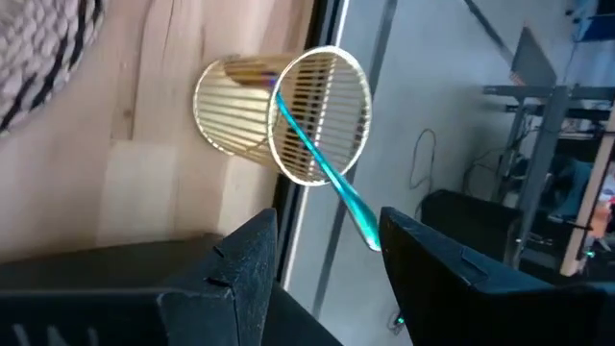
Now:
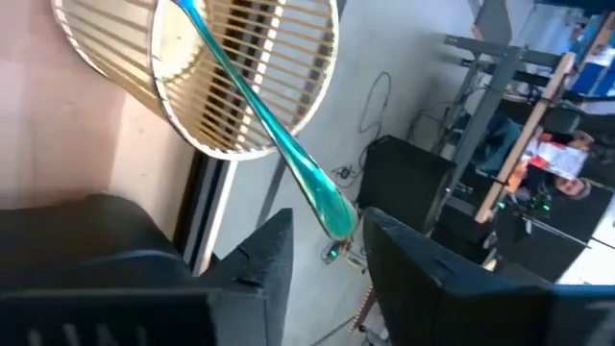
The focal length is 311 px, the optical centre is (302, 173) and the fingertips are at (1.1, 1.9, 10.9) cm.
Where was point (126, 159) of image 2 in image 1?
[227, 208]
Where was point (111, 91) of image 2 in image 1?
[222, 160]
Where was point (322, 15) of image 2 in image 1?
[357, 91]
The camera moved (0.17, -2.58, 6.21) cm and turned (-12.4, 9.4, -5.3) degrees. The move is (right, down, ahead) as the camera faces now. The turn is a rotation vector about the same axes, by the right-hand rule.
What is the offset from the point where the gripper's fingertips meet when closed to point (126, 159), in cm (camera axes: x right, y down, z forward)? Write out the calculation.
Same point in image 1: (227, 208)
Lens distortion: small
Corrected for the turn = (227, 208) rotated by (12.4, -9.4, 5.3) degrees = (170, 130)
Parallax in x = 170 - 126 = 44 px
Pixels from centre = 170 - 302 = -132 px
Depth = (focal length * move right - pixels from centre * move ahead) / parallax = (311 * 0.17 - (-132) * 6.21) / 44 = (52.87 - (-819.72)) / 44 = 872.59 / 44 = 19.8 cm
Right of the camera = (x - centre x) * depth / focal length = (126 - 302) * 19.8 / 311 = -11.2 cm
Down from the camera = (y - centre y) * depth / focal length = (159 - 173) * 19.8 / 311 = -0.9 cm
Offset = (right, down, depth) - fingertips = (-11.2, -0.9, 19.8) - (1.1, 1.9, 10.9) = (-12.3, -2.8, 8.9) cm
If I closed now, would that point be between the fingertips? no
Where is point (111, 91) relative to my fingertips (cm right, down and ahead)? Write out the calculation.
Same point in image 1: (222, 160)
Lens distortion: small
Corrected for the turn = (222, 160) rotated by (12.4, -9.4, 5.3) degrees = (165, 77)
Parallax in x = 165 - 111 = 54 px
Pixels from centre = 165 - 302 = -137 px
Depth = (focal length * move right - pixels from centre * move ahead) / parallax = (311 * 0.17 - (-137) * 6.21) / 54 = (52.87 - (-850.77)) / 54 = 903.64 / 54 = 16.7 cm
Right of the camera = (x - centre x) * depth / focal length = (111 - 302) * 16.7 / 311 = -10.3 cm
Down from the camera = (y - centre y) * depth / focal length = (91 - 173) * 16.7 / 311 = -4.4 cm
Offset = (right, down, depth) - fingertips = (-10.3, -4.4, 16.7) - (1.1, 1.9, 10.9) = (-11.4, -6.3, 5.8) cm
If I closed now, would that point be between the fingertips? no
